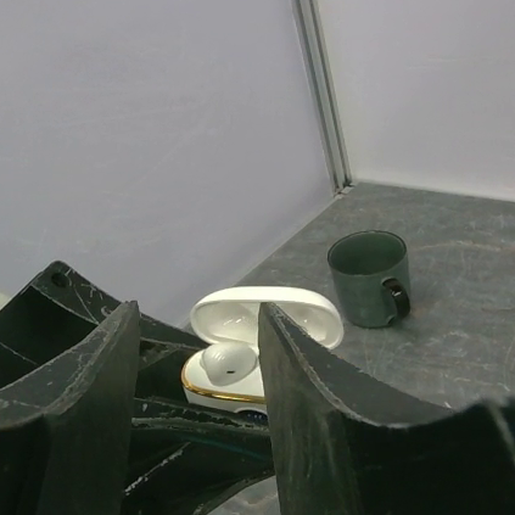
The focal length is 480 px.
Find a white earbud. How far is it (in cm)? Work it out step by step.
Pixel: (228, 362)
Edge pixels: (227, 344), (230, 384)
Size in pixels = √((230 - 227)² + (384 - 344)²) = 40 px
Physical size ≈ 1.3 cm
Distance from the camera = focal length · physical size / size in pixels = 480 · 1.3 / 40 = 15.6 cm
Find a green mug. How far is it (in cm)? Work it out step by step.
Pixel: (369, 259)
Edge pixels: (365, 232), (373, 326)
Size in pixels = √((373 - 365)² + (326 - 232)²) = 94 px
Physical size ≈ 11.5 cm
Distance from the camera = focal length · physical size / size in pixels = 480 · 11.5 / 94 = 58.7 cm
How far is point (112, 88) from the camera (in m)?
0.625
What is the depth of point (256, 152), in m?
0.806
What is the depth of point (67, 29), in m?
0.573
